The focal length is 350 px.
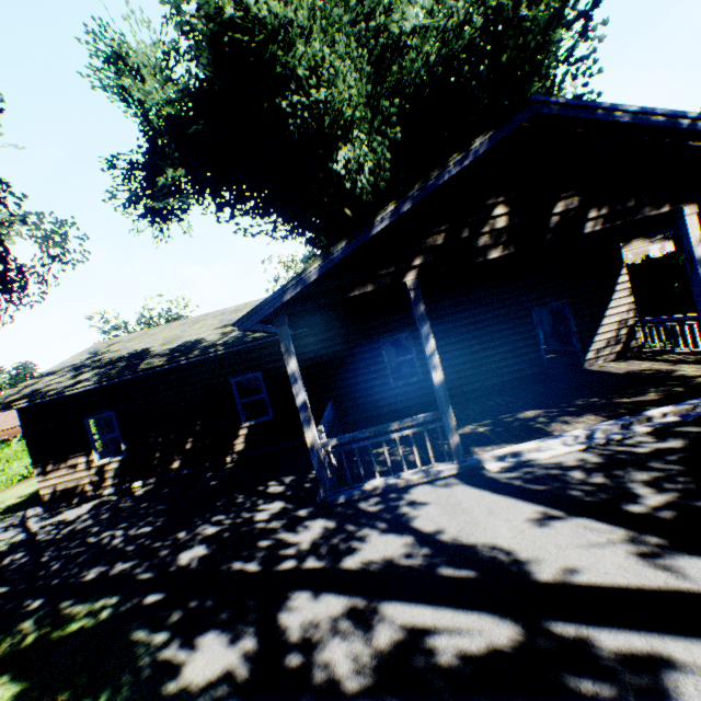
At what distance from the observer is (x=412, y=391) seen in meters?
11.3

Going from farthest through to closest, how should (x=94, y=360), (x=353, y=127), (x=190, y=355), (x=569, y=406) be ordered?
(x=353, y=127), (x=94, y=360), (x=190, y=355), (x=569, y=406)

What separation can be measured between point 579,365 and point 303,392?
31.8ft

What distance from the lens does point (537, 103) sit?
18.5 feet

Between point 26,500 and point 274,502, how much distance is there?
13973 mm

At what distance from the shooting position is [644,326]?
10852 mm

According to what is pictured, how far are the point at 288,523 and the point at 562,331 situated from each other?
14.0 metres

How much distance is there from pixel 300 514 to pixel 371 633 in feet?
10.6

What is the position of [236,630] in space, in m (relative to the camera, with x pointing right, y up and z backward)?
(-1.30, -3.18, -3.98)

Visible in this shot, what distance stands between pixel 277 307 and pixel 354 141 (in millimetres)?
12958

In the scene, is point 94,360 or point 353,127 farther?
point 353,127

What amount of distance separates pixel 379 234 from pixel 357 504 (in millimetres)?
4824

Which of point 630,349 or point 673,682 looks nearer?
point 673,682

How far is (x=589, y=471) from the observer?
209 inches

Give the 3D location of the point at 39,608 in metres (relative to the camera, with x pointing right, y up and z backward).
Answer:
(-4.95, -4.11, -5.59)

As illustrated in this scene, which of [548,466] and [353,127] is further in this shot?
[353,127]

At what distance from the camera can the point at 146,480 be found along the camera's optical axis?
11.4 m

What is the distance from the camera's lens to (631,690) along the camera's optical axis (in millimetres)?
2418

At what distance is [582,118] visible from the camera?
5.70 m

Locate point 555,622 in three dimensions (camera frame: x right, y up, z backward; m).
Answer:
(1.79, -2.37, -3.05)

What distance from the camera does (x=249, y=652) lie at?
3621 mm

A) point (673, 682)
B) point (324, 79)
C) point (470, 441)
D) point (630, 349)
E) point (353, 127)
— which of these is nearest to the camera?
point (673, 682)

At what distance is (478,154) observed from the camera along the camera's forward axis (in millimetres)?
5695
